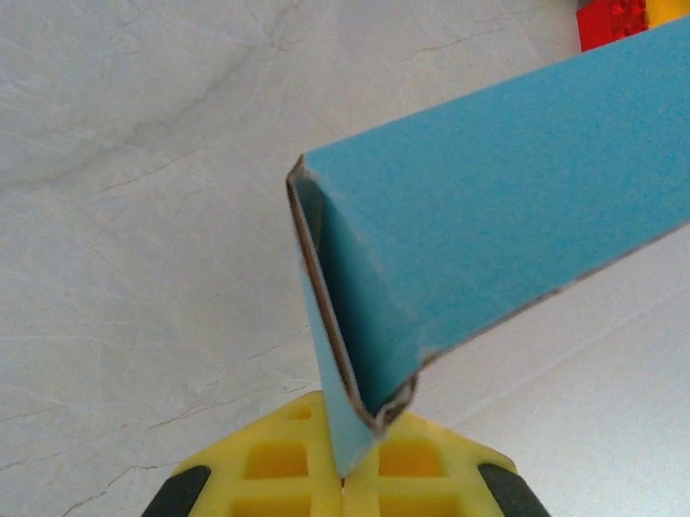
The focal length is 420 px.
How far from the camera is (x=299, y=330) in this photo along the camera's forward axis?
0.195 m

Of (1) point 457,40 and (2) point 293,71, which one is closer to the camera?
(2) point 293,71

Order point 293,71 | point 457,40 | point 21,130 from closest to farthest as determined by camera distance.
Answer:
point 21,130
point 293,71
point 457,40

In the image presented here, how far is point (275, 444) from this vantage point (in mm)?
71

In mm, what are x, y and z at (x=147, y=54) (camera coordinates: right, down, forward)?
(-77, -83, 169)

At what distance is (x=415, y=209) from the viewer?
0.069 meters

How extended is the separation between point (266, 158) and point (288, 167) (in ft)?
0.034

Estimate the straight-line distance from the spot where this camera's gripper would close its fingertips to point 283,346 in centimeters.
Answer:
10.3

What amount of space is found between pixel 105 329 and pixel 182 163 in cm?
7.3

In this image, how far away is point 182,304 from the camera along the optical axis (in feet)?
0.577

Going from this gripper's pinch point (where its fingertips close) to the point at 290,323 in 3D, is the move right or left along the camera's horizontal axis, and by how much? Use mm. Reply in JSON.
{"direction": "left", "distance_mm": 23}

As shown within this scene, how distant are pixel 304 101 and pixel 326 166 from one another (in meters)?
0.138

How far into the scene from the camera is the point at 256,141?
0.187 m

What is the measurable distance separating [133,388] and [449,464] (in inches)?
5.78

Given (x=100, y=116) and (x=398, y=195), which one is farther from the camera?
(x=100, y=116)

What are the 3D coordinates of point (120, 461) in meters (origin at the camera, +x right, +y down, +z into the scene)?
(-0.087, 0.081, 0.168)

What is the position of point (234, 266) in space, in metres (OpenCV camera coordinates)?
(-0.045, 0.003, 0.184)

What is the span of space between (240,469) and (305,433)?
13mm

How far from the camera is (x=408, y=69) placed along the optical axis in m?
0.215

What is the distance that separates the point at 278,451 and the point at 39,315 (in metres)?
0.134

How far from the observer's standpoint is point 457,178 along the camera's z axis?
7.3cm

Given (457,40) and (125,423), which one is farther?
(457,40)

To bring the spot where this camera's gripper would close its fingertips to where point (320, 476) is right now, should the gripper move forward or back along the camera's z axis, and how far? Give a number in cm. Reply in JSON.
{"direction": "back", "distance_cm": 3.2}

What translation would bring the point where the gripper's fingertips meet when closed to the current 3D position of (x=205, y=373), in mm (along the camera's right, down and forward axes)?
(-58, 13, 87)

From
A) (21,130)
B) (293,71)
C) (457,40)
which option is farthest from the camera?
(457,40)

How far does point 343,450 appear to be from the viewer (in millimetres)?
65

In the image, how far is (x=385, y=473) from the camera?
0.070 meters
